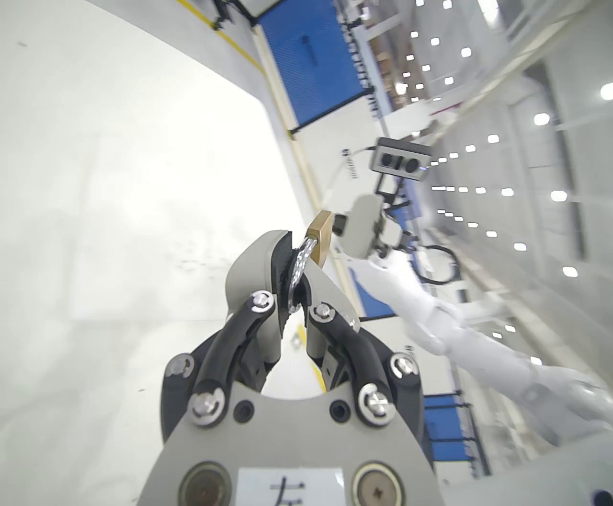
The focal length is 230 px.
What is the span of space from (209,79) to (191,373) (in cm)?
55.1

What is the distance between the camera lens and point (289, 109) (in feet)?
9.302

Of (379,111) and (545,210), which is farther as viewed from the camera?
(545,210)

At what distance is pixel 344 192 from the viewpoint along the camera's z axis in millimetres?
2895

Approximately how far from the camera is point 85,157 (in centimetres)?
21.2

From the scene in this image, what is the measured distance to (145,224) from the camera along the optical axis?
256 millimetres

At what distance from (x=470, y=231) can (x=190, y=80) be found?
26.076 ft

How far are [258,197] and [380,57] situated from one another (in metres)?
7.218

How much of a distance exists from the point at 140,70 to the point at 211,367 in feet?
1.345

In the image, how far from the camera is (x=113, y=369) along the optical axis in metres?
0.197

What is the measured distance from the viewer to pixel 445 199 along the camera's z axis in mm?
6520

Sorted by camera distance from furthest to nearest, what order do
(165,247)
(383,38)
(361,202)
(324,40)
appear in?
1. (383,38)
2. (324,40)
3. (165,247)
4. (361,202)

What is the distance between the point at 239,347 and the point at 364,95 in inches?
124.15

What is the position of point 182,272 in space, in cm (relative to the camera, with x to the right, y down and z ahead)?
(-14.5, 2.4, 28.5)

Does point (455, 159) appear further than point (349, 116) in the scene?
Yes

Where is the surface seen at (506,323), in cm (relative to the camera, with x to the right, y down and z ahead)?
(461.1, 155.1, 479.6)

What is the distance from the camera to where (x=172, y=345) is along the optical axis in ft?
0.830

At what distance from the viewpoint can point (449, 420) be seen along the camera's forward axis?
2.765 metres

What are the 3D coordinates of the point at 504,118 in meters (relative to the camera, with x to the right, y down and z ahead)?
(4.210, -2.753, 4.341)

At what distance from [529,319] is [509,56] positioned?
5.054 m

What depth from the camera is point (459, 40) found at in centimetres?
421.3

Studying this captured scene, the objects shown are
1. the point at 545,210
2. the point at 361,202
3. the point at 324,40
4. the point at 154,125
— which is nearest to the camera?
the point at 361,202

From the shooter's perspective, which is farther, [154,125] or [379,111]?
[379,111]
